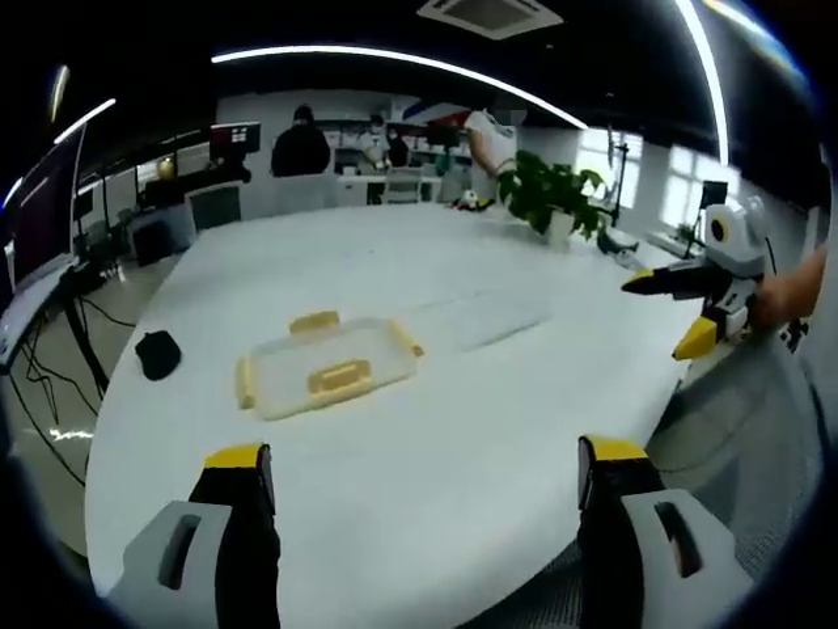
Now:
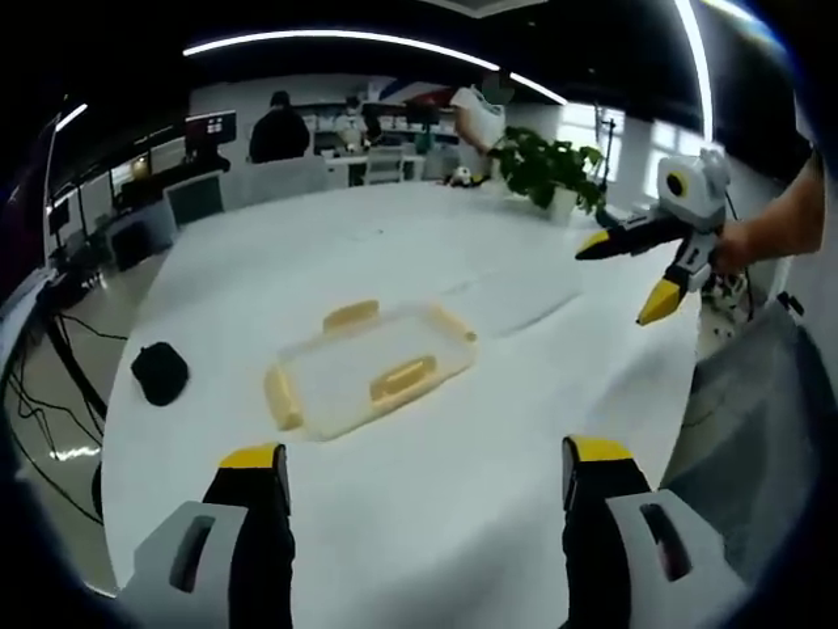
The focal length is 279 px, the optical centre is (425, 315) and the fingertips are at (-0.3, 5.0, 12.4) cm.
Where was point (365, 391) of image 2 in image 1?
[305, 384]
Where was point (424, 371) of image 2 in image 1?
[359, 374]
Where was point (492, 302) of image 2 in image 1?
[453, 320]
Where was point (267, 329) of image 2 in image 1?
[250, 329]
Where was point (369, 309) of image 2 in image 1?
[330, 319]
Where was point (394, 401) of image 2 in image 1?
[331, 396]
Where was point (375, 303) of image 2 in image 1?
[335, 314]
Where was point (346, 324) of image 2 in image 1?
[309, 330]
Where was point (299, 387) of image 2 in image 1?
[258, 376]
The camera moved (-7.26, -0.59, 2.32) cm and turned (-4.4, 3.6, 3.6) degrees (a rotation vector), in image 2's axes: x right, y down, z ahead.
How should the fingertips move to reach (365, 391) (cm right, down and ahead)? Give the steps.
Same point in image 1: (305, 384)
Lens distortion: too large to triangulate
Depth ≈ 22.5 cm
Right of the camera ≈ -5.0 cm
Down from the camera ≈ 6.4 cm
From the fingertips = (right, down, depth) − fingertips = (-5.0, 6.4, 22.5) − (-0.3, 5.0, 12.4) = (-4.7, 1.4, 10.1) cm
Is that point where the fingertips would close? no
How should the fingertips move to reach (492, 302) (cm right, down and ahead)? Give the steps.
Same point in image 1: (453, 320)
Lens distortion: small
Corrected for the turn = (453, 320) rotated by (4.4, -3.6, -3.6) degrees = (435, 297)
Parallax in x = 435 − 492 = -57 px
Pixels from centre = 435 − 425 = 10 px
Depth = (focal length × move right − pixels from centre × move ahead) / parallax = (279 × (-7.26) − 10 × 2.32) / (-57) = (-2025.54 − 23.2) / (-57) = -2048.74 / (-57) = 35.9 cm
Right of the camera ≈ 8.9 cm
Down from the camera ≈ -1.8 cm
From the fingertips = (right, down, depth) − fingertips = (8.9, -1.8, 35.9) − (-0.3, 5.0, 12.4) = (9.2, -6.8, 23.5) cm
Is that point where the fingertips would close? no
